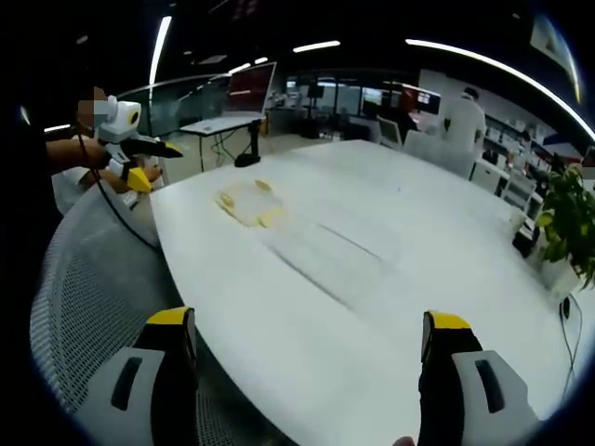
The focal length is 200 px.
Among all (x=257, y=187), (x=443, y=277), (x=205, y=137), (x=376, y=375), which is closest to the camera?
(x=376, y=375)

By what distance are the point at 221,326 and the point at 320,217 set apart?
0.869 ft

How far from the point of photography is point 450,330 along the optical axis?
65 millimetres

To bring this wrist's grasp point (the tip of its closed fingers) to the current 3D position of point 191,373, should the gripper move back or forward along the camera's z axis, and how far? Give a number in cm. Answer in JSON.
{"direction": "back", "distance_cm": 7.2}

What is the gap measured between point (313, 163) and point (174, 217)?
47.4cm

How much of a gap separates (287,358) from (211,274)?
15.9 centimetres

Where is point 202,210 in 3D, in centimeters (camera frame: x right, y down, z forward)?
(-22.6, -3.4, 39.2)

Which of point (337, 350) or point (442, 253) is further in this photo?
point (442, 253)

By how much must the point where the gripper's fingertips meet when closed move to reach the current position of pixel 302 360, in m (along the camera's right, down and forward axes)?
(-0.014, 0.084, 0.043)

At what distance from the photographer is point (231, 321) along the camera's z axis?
0.658 feet

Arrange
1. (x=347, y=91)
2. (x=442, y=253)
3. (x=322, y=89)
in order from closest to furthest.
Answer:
(x=442, y=253)
(x=347, y=91)
(x=322, y=89)

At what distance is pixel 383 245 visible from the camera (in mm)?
322

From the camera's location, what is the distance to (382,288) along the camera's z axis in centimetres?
24.9

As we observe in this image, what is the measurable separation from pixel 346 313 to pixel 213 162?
1.062 meters

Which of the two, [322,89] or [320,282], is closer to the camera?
[320,282]

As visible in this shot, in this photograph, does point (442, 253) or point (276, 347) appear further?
point (442, 253)

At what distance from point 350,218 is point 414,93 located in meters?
3.550

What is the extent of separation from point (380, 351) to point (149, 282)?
1.115ft

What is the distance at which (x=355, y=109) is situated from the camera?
334.1cm

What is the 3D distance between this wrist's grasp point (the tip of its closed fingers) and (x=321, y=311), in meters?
0.106

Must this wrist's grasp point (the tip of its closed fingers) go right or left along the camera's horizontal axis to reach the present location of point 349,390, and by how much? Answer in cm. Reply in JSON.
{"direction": "right", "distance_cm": 3.3}

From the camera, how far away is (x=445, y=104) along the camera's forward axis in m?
2.139

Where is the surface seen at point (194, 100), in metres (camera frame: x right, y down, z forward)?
(-2.697, -3.071, 3.535)

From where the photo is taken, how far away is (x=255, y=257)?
0.289 meters

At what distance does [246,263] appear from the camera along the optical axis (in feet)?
0.916

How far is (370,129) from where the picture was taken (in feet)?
11.038

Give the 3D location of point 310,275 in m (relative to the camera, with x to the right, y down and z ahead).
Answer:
(0.008, 0.069, 0.267)
